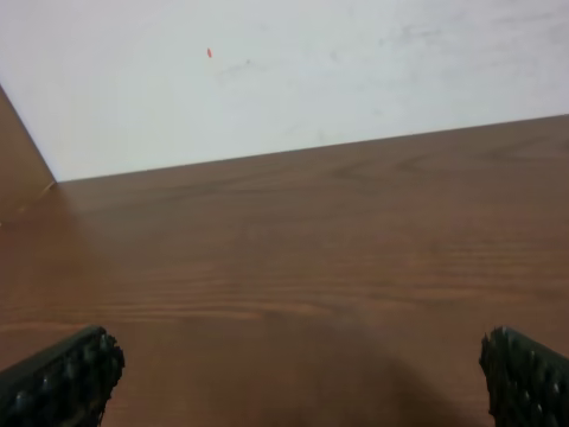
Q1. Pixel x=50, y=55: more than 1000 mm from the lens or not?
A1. no

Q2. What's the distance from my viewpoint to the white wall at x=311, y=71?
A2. 561 mm

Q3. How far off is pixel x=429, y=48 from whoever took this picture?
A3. 525 mm

